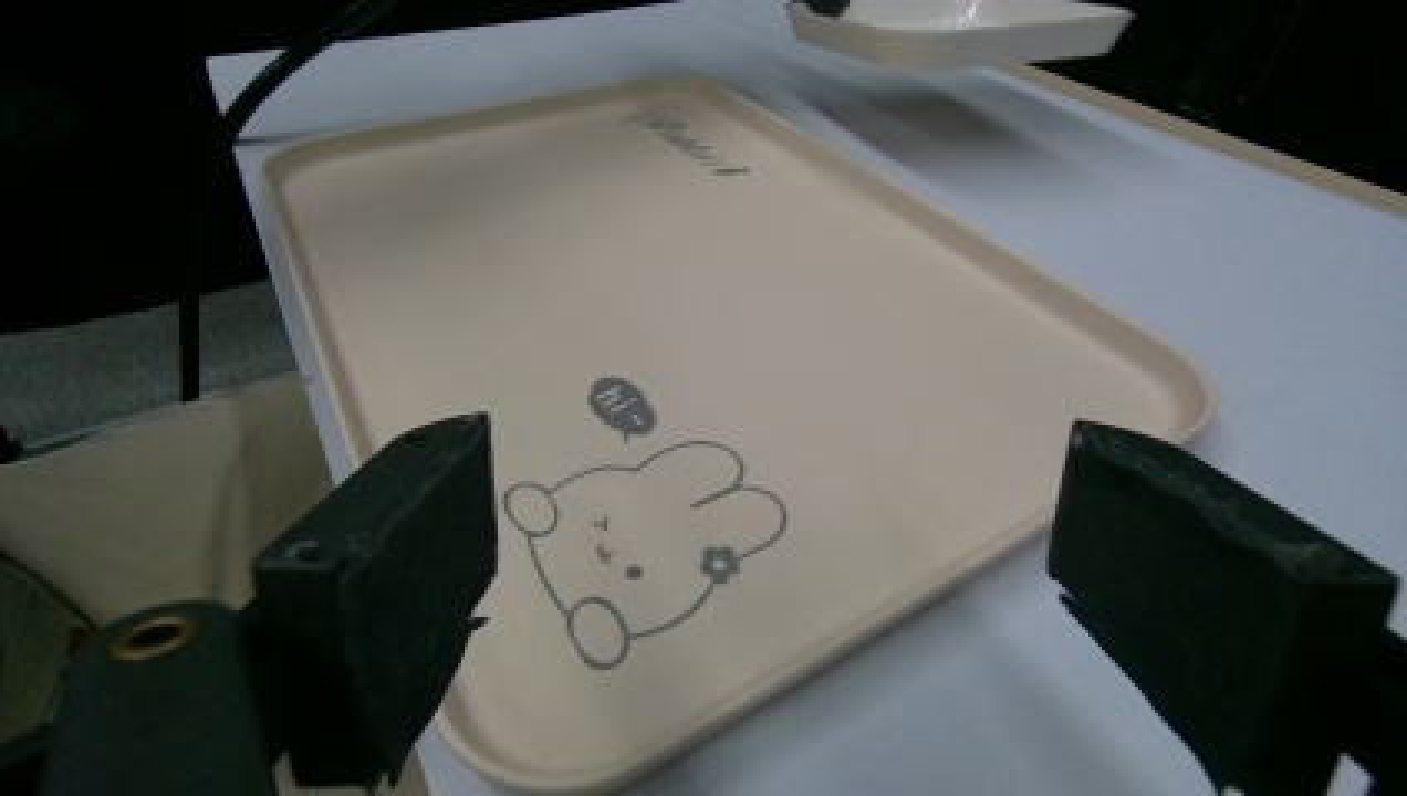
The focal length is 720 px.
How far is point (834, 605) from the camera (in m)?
0.192
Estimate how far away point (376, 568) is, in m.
0.069
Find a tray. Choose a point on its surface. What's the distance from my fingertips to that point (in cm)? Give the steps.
Where the fingertips would meet: pixel (759, 439), depth ≈ 11.2 cm
Tray: pixel (907, 34), depth ≈ 36.7 cm
Ahead = object depth − fingertip depth = 36.7 − 11.2 = 25.5 cm
Right of the fingertips ≈ 9.6 cm
Down from the fingertips ≈ -19.2 cm
Straight-line distance = √(ahead² + right² + down²) = √(25.5² + 9.6² + (-19.2)²) = 33.3 cm
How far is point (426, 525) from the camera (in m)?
0.079
